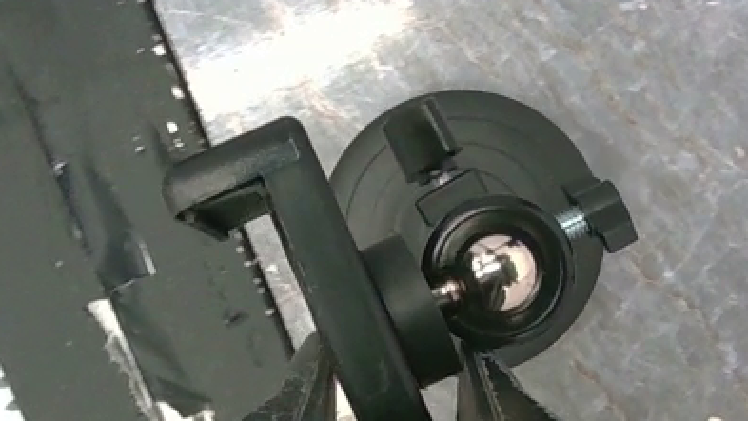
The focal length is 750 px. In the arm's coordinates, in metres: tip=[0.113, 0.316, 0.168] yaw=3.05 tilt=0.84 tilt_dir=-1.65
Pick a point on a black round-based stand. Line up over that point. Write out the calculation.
Black round-based stand: at (524, 160)
Going straight down, the gripper lands at: (403, 351)
Offset right in the picture ≈ 0.044 m
Offset up in the picture ≈ 0.049 m
Picture right, in the arm's axes = (cos(yaw), sin(yaw)) = (cos(3.05), sin(3.05)) = (-0.996, 0.091)
Picture up, in the arm's axes = (-sin(yaw), cos(yaw)) = (-0.091, -0.996)
Move = offset right × picture right + offset up × picture up = 0.044 × (-0.996, 0.091) + 0.049 × (-0.091, -0.996) = (-0.048, -0.045) m
Goal = tip + move = (0.113, 0.316) + (-0.048, -0.045) = (0.065, 0.271) m
Distance to move = √((-0.048)² + (-0.045)²) = 0.066 m
Lined up already (within 0.02 m)? 0.066 ≥ 0.02, so no
